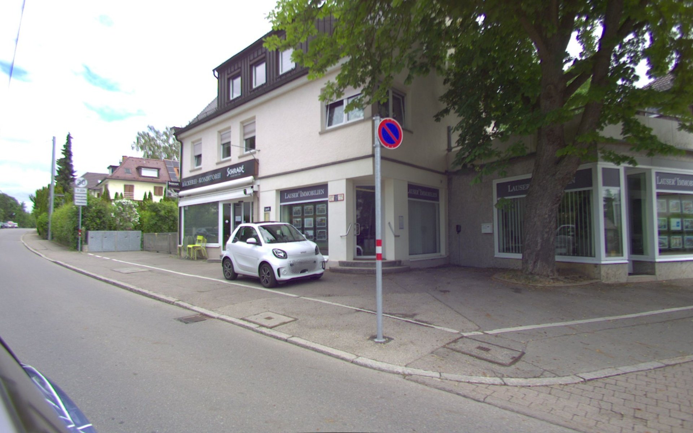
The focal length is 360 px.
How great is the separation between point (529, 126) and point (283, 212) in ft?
28.2

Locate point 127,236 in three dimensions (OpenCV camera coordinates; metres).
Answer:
(-13.13, 1.30, 22.14)

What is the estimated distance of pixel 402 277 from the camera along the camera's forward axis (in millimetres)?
9720

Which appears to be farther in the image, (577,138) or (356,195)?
(356,195)

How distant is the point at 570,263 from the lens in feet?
30.6

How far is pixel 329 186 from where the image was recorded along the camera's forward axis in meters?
11.3

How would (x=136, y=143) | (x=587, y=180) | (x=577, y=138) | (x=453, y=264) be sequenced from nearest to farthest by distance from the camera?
1. (x=577, y=138)
2. (x=587, y=180)
3. (x=453, y=264)
4. (x=136, y=143)

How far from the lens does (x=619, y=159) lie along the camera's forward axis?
760 cm

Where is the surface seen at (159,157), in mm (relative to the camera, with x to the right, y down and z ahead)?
(-33299, -10242, 66022)

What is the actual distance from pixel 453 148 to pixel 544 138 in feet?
12.0

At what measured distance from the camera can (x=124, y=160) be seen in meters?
55.8

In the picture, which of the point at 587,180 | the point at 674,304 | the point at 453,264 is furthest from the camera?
the point at 453,264

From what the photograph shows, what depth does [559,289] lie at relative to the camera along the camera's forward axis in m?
7.86

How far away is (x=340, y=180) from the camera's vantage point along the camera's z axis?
11.0 metres

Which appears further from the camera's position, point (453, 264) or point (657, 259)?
point (453, 264)

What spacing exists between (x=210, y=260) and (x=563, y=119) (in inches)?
548

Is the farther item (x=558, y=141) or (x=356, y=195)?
(x=356, y=195)

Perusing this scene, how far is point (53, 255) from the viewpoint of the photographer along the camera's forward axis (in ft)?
66.6

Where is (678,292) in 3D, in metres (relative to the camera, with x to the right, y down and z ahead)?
(7.16, 1.58, 7.65)

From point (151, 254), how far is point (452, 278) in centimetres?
1806

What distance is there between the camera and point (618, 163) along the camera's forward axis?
778 cm

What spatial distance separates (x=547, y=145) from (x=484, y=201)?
8.43 feet

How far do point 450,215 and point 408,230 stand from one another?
110 inches
